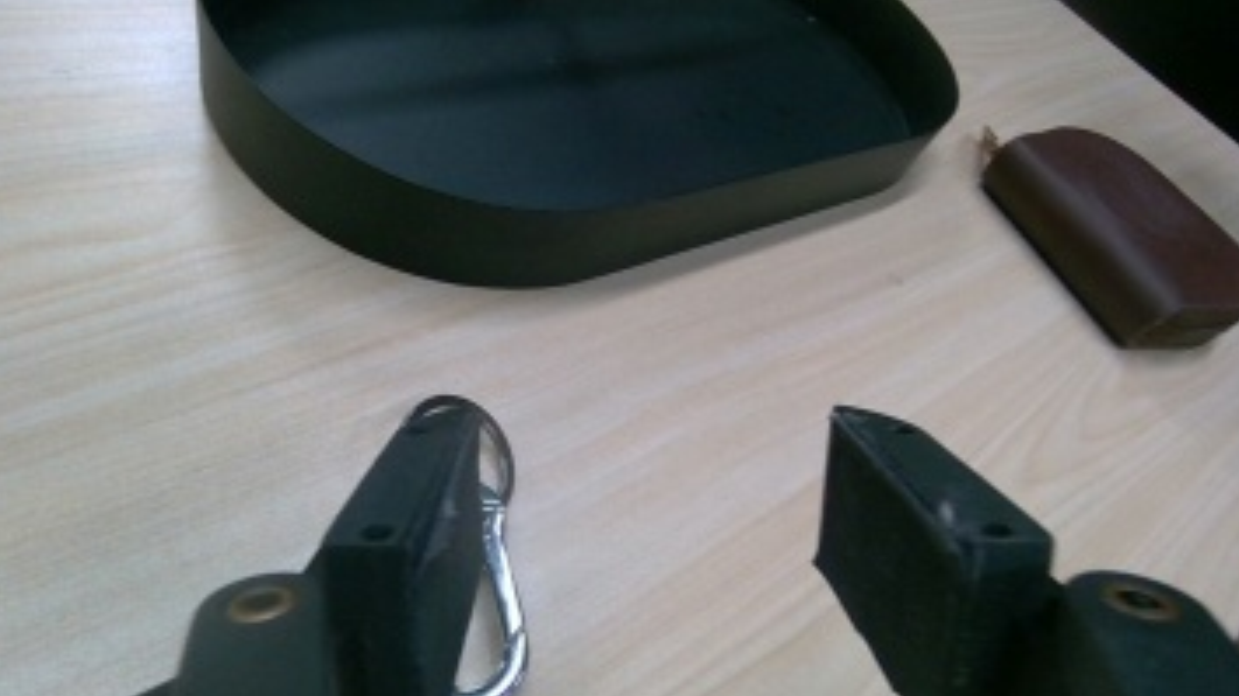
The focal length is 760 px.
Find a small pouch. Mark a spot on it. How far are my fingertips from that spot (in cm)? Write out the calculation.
Where the fingertips would meet: at (646, 467), depth ≈ 11.4 cm
Small pouch: at (1156, 267), depth ≈ 28.4 cm
Forward = object depth − fingertip depth = 28.4 − 11.4 = 17.0 cm
Right of the fingertips ≈ 20.7 cm
Down from the fingertips ≈ -6.4 cm
Distance = √(forward² + right² + down²) = √(17.0² + 20.7² + (-6.4)²) = 27.5 cm
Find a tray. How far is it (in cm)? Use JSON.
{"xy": [512, 141], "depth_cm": 23.9}
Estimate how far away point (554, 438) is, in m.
0.184
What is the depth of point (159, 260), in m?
0.175
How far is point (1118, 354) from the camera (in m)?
0.293
